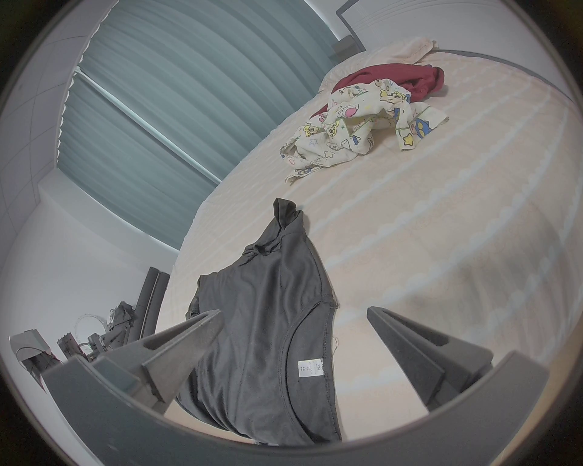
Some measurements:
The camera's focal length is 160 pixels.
The nearer to the camera, of pixel x=192, y=230 and pixel x=154, y=236, is pixel x=192, y=230.
Between pixel x=360, y=146 and pixel x=285, y=360, the one lying at greater depth is pixel x=360, y=146.
The estimated depth of pixel x=327, y=277 from the camera is 20.9cm.
In camera coordinates, pixel x=315, y=129 has a depth of 34.2cm.
The camera sees pixel x=431, y=192 at a depth of 16.1cm.
The distance from pixel x=192, y=230 to pixel x=360, y=146 is 120.9cm.
